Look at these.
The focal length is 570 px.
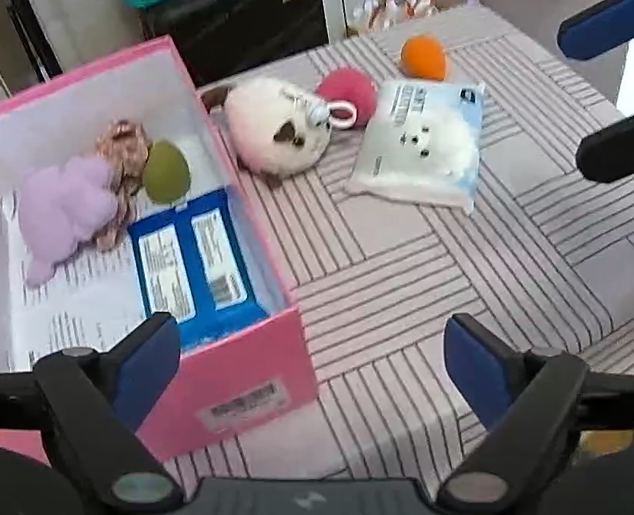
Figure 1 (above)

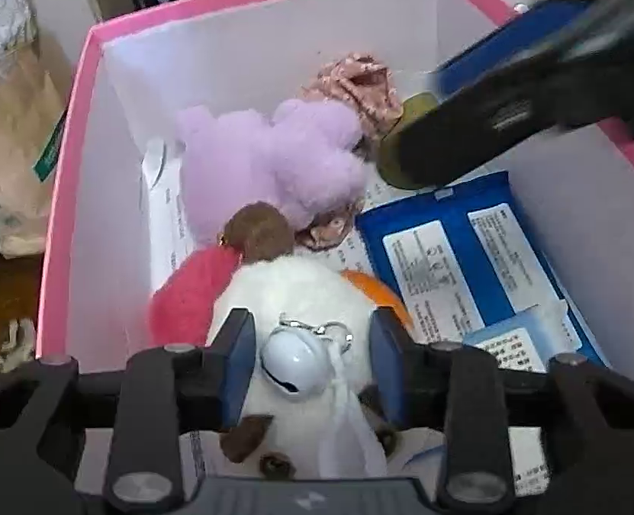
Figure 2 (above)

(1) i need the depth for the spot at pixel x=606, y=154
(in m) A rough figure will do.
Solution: 0.18
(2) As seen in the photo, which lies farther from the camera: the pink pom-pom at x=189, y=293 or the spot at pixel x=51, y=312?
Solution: pink pom-pom at x=189, y=293
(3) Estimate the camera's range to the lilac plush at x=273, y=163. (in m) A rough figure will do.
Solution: 0.25
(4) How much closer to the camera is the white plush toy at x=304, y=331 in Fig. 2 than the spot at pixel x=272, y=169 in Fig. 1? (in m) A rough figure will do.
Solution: 0.27
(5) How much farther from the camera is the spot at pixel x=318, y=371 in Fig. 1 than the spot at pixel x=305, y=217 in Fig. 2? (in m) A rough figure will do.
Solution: 0.09
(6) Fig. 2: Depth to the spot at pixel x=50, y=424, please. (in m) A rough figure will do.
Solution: 0.07
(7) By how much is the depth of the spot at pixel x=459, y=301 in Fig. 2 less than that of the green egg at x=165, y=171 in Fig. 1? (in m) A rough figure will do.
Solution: 0.18
